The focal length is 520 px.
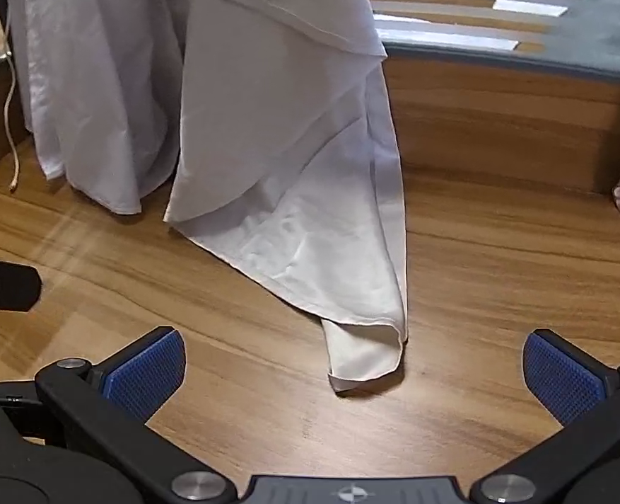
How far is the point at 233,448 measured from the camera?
35.7cm

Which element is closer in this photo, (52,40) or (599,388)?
(599,388)

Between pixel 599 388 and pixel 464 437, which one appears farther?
pixel 464 437

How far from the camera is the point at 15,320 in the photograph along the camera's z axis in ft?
1.613

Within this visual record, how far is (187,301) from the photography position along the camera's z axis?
468 mm

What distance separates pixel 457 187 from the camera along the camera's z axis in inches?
21.00

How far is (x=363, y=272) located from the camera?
43.5 cm

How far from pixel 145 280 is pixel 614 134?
46.3cm

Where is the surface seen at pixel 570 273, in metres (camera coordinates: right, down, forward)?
(0.227, 0.021, 0.433)

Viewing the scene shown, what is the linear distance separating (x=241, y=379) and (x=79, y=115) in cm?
32.9

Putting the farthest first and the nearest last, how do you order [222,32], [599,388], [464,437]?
[222,32] > [464,437] > [599,388]

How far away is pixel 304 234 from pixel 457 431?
212 millimetres

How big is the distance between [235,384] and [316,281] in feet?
0.350

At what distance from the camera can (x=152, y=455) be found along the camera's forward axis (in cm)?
6.9

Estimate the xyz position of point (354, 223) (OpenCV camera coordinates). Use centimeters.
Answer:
(3.8, -2.5, 46.5)

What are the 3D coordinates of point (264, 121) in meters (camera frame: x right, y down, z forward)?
(-0.041, -0.114, 0.466)

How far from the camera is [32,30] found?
0.549 meters

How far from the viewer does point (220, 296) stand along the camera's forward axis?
46.6 centimetres

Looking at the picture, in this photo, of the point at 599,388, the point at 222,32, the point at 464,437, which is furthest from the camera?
the point at 222,32

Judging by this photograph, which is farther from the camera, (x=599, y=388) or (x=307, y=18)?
(x=307, y=18)

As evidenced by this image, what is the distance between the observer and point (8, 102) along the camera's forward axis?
27.51 inches

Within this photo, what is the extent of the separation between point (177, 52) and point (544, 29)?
358mm

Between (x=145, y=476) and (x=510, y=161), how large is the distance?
1.639ft
